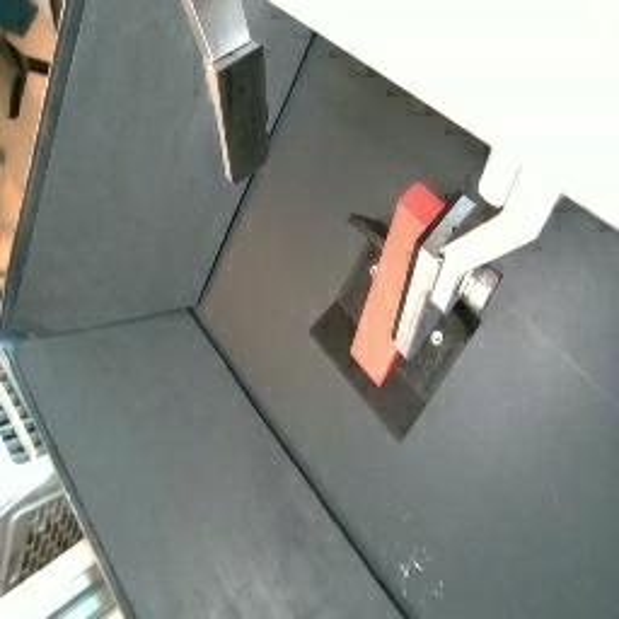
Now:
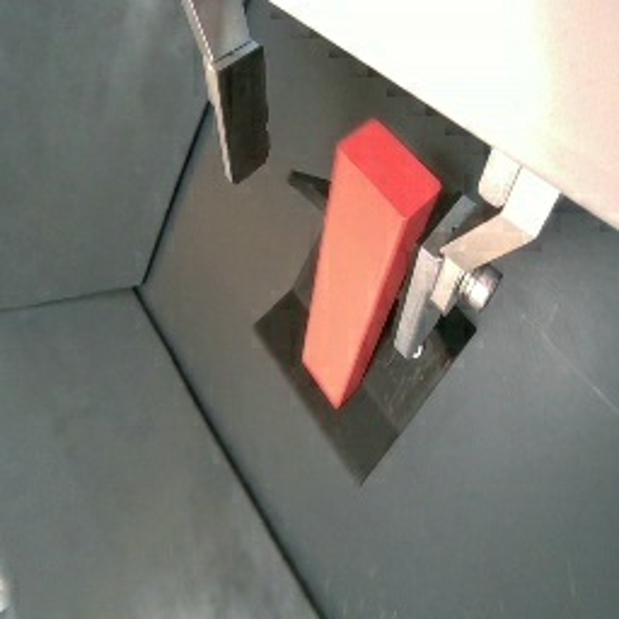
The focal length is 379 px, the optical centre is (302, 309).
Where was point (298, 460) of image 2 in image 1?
[342, 436]
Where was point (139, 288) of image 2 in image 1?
[193, 309]
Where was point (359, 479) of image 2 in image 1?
[398, 438]
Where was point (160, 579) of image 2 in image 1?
[232, 541]
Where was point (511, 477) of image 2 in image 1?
[510, 426]
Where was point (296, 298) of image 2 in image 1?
[341, 307]
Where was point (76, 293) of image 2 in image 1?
[140, 314]
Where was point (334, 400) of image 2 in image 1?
[377, 380]
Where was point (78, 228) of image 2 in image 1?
[147, 259]
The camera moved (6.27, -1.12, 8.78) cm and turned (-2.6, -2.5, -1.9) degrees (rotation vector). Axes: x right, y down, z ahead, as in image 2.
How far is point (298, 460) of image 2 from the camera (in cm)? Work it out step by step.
Same point in image 1: (342, 436)
Lens distortion: small, but non-square pixels can throw off triangulation
Depth ≈ 33.0 cm
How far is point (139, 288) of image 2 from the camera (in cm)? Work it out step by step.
Same point in image 1: (193, 309)
Lens distortion: small
Without the rotation = (193, 309) rotated by (2.6, 2.5, 1.9) degrees = (211, 289)
Disparity in x = 211 - 139 = 72 px
Pixels from centre = 211 - 302 = -91 px
Depth = (focal length · move right - pixels from centre · move ahead) / disparity = (379 · 6.27 - (-91) · 8.78) / 72 = (2376.33 - (-798.98)) / 72 = 3175.31 / 72 = 44.1 cm
